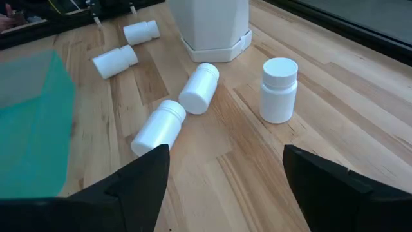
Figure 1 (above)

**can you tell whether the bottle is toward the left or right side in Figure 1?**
Right

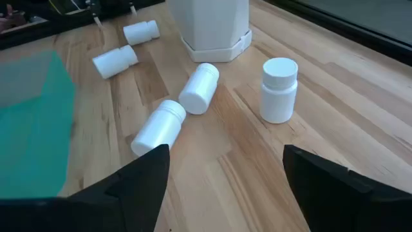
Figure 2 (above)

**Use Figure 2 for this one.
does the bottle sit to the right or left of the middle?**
Right

